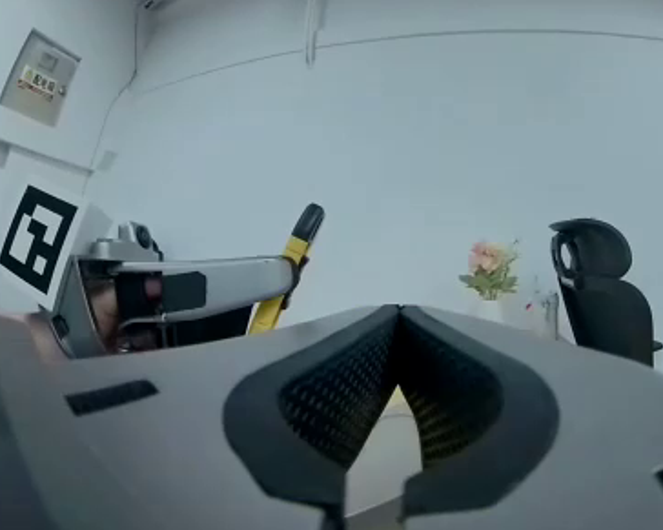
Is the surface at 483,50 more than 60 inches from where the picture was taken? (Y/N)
N

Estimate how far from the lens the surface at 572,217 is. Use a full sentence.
The surface at 572,217 appears at a camera distance of 32.4 inches.

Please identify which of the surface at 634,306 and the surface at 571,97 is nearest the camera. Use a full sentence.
Comparing how far the surface at 634,306 and the surface at 571,97 are from the camera, the nearer is the surface at 634,306.

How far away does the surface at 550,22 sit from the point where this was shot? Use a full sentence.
From the lens, the surface at 550,22 is about 27.8 inches away.

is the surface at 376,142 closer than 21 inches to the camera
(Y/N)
N

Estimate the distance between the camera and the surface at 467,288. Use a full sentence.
Measured from the camera, the surface at 467,288 is 39.9 inches away.

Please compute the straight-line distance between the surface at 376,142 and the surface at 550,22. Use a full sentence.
Going straight from the surface at 376,142 to the surface at 550,22 covers 45.2 inches.

